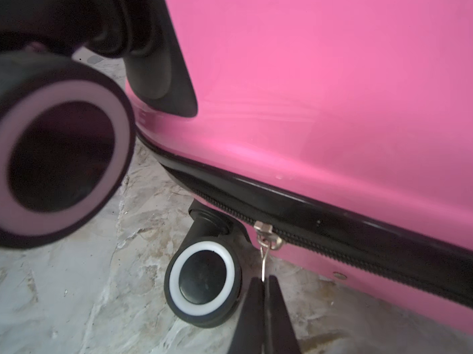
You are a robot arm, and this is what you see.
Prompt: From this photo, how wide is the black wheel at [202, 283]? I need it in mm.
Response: 56 millimetres

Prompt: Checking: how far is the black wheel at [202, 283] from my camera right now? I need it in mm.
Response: 159 millimetres

